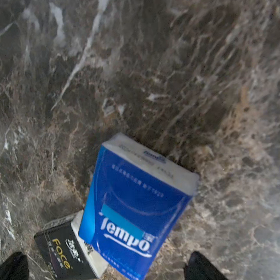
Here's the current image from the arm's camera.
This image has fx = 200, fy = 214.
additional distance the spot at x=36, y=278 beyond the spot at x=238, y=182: 12.0 centimeters
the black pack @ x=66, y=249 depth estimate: 15.6 centimeters
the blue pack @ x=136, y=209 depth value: 10.8 centimeters
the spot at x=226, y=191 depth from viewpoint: 11.8 centimeters
